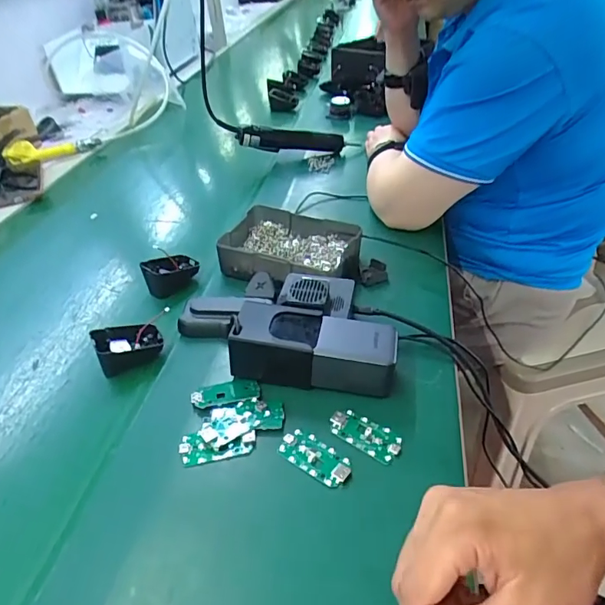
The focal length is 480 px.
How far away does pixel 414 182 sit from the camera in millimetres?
633

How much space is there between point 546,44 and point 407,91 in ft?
0.939

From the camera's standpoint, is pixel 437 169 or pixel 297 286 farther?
pixel 437 169

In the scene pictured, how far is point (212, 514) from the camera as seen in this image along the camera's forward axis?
0.371 meters

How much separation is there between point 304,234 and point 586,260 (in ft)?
1.420

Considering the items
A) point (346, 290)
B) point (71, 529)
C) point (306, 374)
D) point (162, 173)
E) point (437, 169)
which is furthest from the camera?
point (162, 173)

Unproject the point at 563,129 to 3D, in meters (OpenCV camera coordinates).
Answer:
(0.309, -0.205, 0.566)

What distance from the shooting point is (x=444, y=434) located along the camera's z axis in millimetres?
419

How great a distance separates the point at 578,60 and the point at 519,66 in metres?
0.072

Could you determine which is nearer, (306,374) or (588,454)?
(306,374)

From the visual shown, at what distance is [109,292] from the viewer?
2.019ft

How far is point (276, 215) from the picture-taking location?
66.5 centimetres

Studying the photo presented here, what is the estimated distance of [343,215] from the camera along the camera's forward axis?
78.1 centimetres

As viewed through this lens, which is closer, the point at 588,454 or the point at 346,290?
the point at 346,290

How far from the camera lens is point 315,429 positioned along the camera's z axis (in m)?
0.428

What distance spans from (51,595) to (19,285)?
694mm

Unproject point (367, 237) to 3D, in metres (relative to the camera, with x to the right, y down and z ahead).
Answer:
(0.086, -0.086, 0.634)

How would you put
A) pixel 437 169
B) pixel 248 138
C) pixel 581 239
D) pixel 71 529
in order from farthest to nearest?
pixel 248 138, pixel 581 239, pixel 437 169, pixel 71 529

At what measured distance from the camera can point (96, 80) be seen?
1.322 meters

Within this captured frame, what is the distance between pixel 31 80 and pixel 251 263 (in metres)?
1.145

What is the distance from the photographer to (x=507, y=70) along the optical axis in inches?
21.25

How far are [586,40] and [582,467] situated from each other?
101.2 centimetres

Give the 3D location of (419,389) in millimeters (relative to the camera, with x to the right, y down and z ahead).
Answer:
(112, 83, 457)
